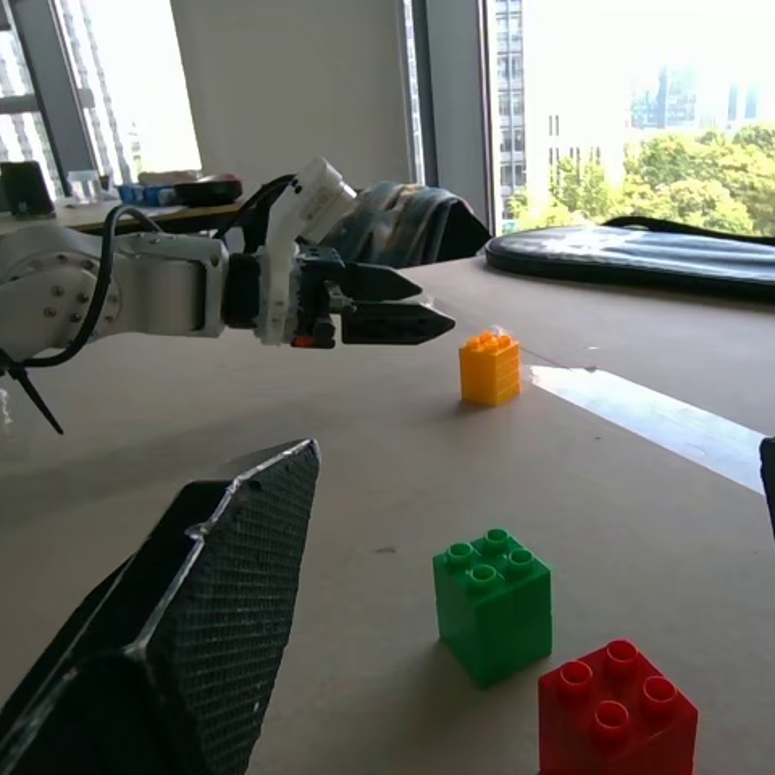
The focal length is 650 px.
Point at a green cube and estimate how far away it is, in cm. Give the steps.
Pixel: (493, 598)
Endpoints: (464, 542), (524, 664)
Size in pixels = √((524 - 464)² + (664 - 542)²) = 136 px
Physical size ≈ 4.7 cm
Depth = focal length · physical size / size in pixels = 650 · 4.7 / 136 = 22.5 cm
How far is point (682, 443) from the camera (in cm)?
37.6
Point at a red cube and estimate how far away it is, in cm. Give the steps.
Pixel: (615, 717)
Endpoints: (540, 707), (695, 707)
Size in pixels = 695 - 540 = 155 px
Physical size ≈ 4.0 cm
Depth = focal length · physical size / size in pixels = 650 · 4.0 / 155 = 16.8 cm
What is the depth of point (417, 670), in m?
0.226
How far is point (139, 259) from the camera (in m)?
0.353
